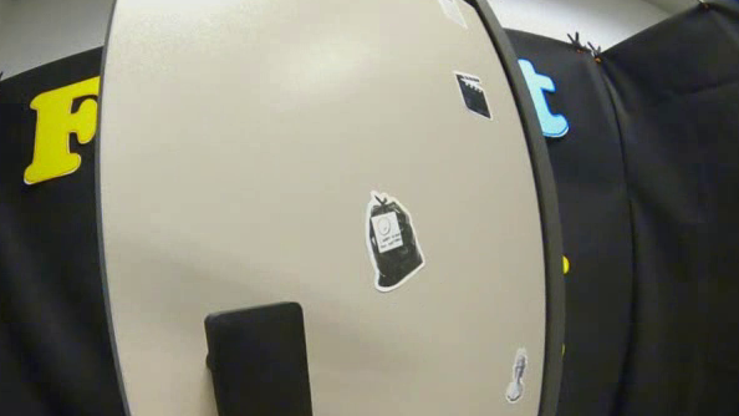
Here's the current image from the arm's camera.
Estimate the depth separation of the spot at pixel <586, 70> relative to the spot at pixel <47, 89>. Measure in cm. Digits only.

26.5

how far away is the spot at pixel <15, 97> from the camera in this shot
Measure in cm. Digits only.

80.9

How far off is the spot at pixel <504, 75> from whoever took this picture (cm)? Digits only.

38.6

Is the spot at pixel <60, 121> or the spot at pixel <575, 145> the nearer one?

spot at pixel <60, 121>

